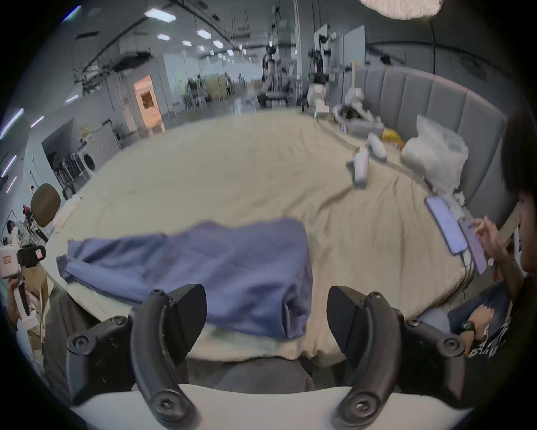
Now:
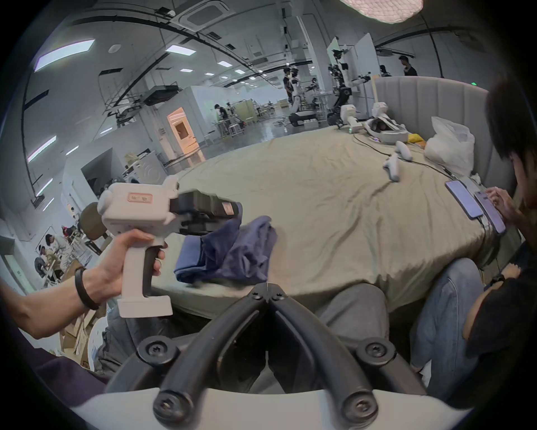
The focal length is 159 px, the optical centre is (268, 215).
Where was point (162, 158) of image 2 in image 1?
[122, 130]
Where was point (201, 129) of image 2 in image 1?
[166, 100]
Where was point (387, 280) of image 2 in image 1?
[317, 355]
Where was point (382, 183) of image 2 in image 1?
[341, 187]
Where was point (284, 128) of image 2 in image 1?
[253, 108]
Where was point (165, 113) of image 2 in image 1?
[133, 81]
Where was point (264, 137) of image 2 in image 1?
[230, 115]
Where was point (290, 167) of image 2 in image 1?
[226, 152]
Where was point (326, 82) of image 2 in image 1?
[304, 67]
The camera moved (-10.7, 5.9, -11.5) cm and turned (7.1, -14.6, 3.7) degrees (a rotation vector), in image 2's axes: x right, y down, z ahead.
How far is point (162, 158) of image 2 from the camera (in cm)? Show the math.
Same point in image 1: (122, 130)
Lens distortion: too large to triangulate
Depth ≈ 622.8 cm
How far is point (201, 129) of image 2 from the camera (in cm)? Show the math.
Same point in image 1: (166, 100)
Lens distortion: too large to triangulate
Depth ≈ 605.2 cm
